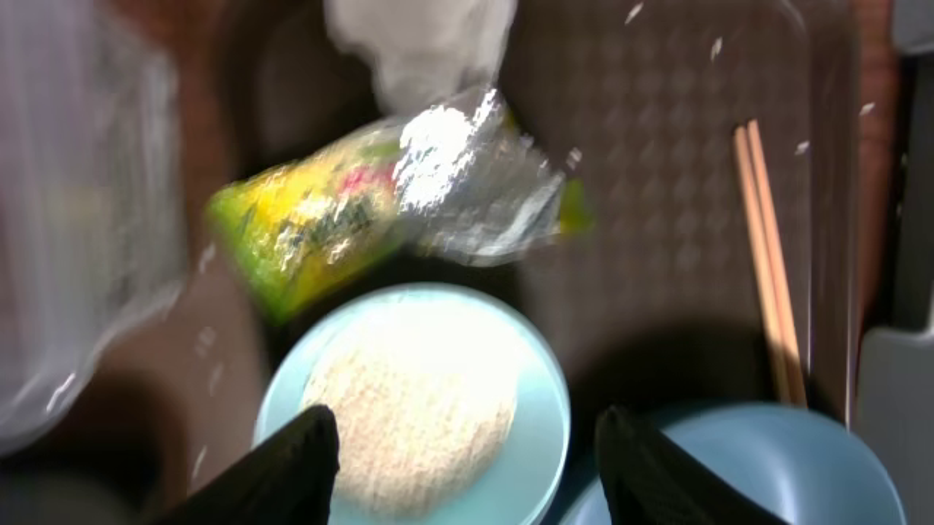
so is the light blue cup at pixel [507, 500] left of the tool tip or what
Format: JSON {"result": false}
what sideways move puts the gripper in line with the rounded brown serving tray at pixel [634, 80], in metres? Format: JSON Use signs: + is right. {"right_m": 0.079}
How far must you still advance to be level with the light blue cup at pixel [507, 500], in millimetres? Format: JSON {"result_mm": 64}
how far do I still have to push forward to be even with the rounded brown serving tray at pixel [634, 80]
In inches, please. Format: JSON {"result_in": 6.8}
